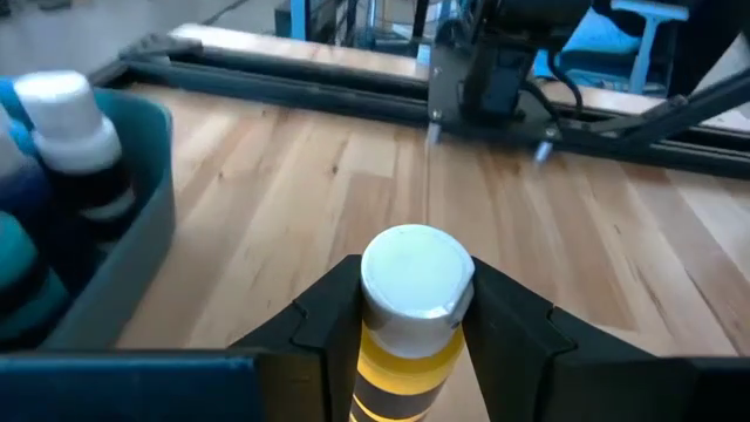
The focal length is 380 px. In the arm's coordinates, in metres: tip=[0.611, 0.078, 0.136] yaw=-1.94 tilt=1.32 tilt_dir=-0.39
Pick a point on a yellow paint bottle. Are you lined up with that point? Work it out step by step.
Yellow paint bottle: pixel (417, 264)
Where the gripper would land if lowered straight down: (412, 280)
Offset right in the image ~ -0.003 m
Offset up in the image ~ -0.014 m (measured in the arm's xy plane; from this camera angle, the point appears above the landing spot)
Image right, in the arm's axes = (cos(yaw), sin(yaw)) = (cos(-1.94), sin(-1.94)) = (-0.361, -0.933)
Image up, in the arm's axes = (-sin(yaw), cos(yaw)) = (0.933, -0.361)
Move = offset right * image right + offset up * image up = -0.003 * (-0.361, -0.933) + (-0.014) * (0.933, -0.361) = (-0.012, 0.008) m
Target = tip + move = (0.611, 0.078) + (-0.012, 0.008) = (0.599, 0.086) m
Length of the move = sqrt((-0.012)**2 + 0.008**2) = 0.014 m
Lined up (within 0.02 m)? 0.014 < 0.02, so yes
